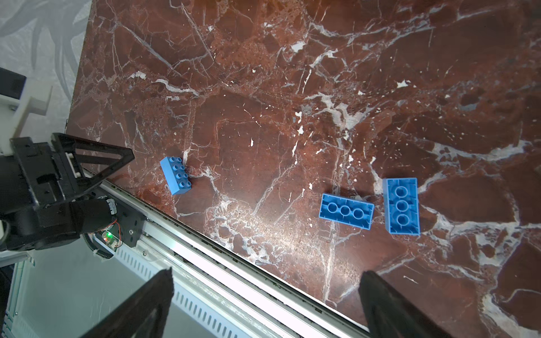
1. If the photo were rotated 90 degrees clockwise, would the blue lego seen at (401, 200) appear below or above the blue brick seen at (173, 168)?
below
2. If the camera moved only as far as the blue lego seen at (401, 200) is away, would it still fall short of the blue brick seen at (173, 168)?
yes
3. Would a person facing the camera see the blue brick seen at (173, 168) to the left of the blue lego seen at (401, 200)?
no
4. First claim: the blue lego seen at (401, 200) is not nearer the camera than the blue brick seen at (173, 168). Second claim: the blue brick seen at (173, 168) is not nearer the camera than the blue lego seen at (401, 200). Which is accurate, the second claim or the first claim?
the second claim
